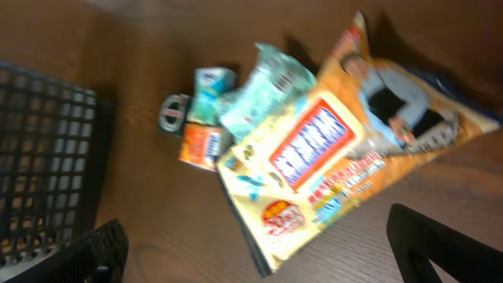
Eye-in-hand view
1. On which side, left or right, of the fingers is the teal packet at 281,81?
right
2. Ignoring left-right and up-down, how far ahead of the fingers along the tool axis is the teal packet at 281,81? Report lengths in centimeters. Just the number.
17.6
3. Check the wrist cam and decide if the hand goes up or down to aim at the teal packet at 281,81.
up
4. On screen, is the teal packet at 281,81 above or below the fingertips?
above
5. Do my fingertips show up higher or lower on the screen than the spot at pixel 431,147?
lower
